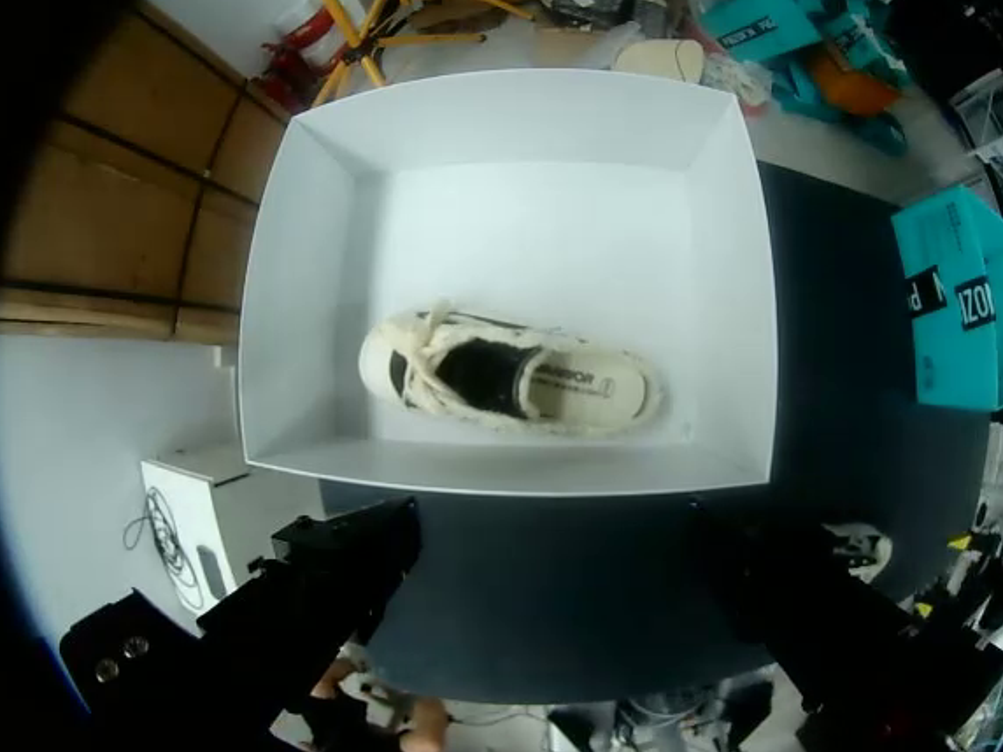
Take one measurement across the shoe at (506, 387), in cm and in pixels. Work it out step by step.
Real size ≈ 7.7 cm
Endpoints: (496, 428), (522, 326)
Apparent size = √((522 − 496)² + (428 − 326)²) = 105 px
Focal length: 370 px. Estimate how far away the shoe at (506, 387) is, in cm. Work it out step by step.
Distance = focal length × real size / apparent size = 370 × 7.7 / 105 = 27.1 cm
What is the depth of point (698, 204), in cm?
31.4
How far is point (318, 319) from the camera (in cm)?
30.9
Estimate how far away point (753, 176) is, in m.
0.206
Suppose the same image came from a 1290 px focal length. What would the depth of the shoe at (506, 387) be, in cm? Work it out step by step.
Distance = focal length × real size / apparent size = 1290 × 7.7 / 105 = 94.6 cm
